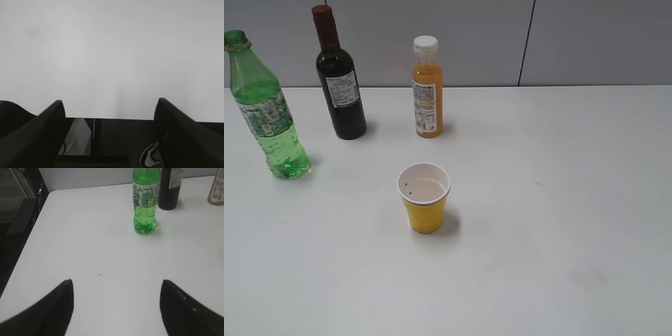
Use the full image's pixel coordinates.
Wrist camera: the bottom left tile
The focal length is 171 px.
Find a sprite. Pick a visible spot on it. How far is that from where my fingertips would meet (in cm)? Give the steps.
Where the fingertips would meet: at (116, 293), depth ≈ 12.0 cm
Sprite: at (146, 201), depth ≈ 38.5 cm
Forward = object depth − fingertip depth = 38.5 − 12.0 = 26.5 cm
Right of the fingertips ≈ 7.3 cm
Down from the fingertips ≈ -13.5 cm
Straight-line distance = √(forward² + right² + down²) = √(26.5² + 7.3² + (-13.5)²) = 30.6 cm
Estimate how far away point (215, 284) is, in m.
0.36
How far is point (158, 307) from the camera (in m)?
0.35
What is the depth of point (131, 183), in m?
0.66
